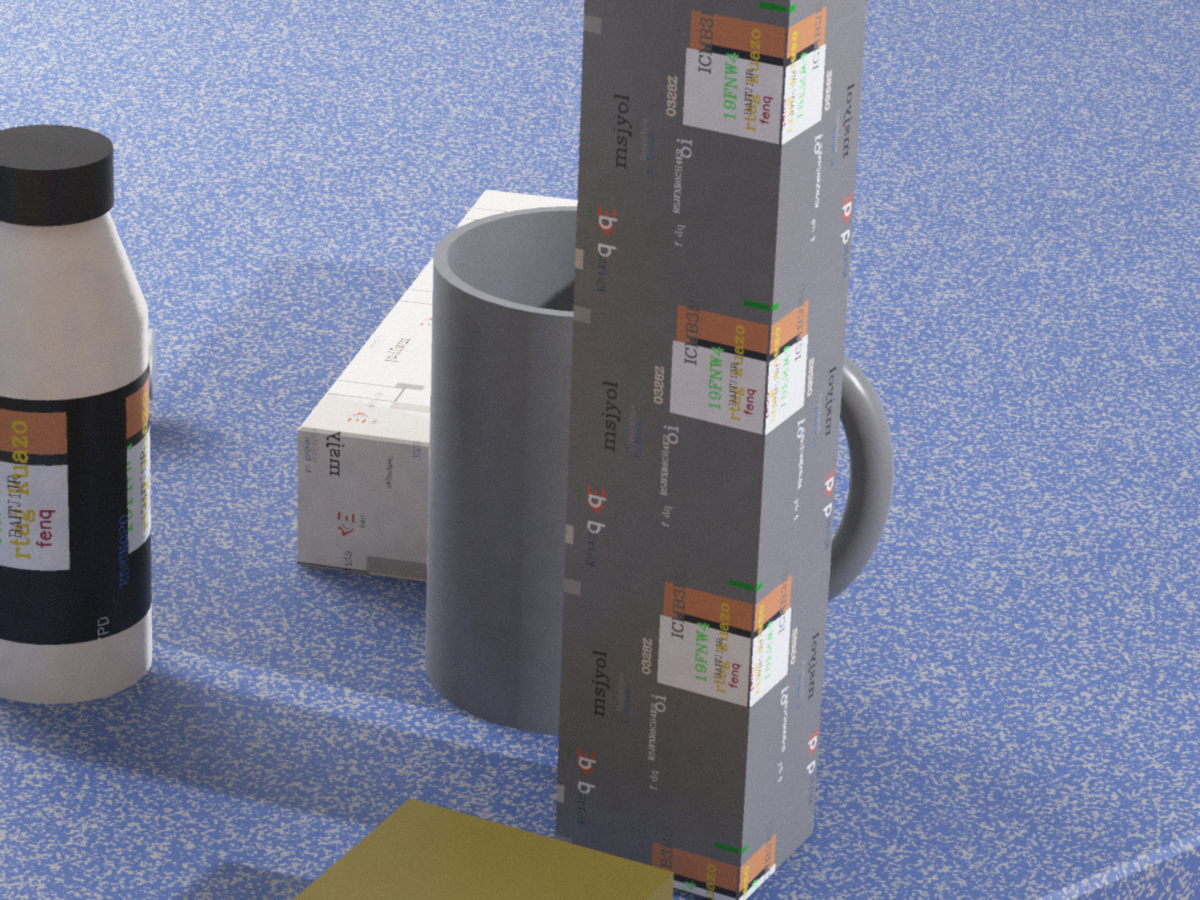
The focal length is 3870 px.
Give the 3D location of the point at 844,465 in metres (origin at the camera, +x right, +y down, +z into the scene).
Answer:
(0.064, 0.004, 1.018)

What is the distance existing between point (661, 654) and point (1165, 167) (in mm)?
499

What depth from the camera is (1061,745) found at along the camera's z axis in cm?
87.9

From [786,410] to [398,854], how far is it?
0.387 ft

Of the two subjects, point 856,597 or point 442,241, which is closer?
point 442,241

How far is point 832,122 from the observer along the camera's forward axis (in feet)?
2.489

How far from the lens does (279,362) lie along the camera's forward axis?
106.9 cm

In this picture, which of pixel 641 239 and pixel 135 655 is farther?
pixel 135 655

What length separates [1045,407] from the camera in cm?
105.9

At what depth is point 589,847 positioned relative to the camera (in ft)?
2.690

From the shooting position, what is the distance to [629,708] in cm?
80.2

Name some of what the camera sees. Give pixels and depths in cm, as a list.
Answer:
- bottle [70, 426]: 85.4 cm

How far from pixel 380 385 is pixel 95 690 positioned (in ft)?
0.400

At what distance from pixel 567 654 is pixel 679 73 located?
5.19 inches

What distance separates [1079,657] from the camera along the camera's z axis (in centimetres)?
92.0

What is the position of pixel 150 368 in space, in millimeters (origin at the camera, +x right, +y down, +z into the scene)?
(-118, -21, 1015)

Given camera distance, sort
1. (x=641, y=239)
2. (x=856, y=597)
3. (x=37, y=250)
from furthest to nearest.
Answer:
(x=856, y=597)
(x=37, y=250)
(x=641, y=239)

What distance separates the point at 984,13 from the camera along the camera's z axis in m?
1.390
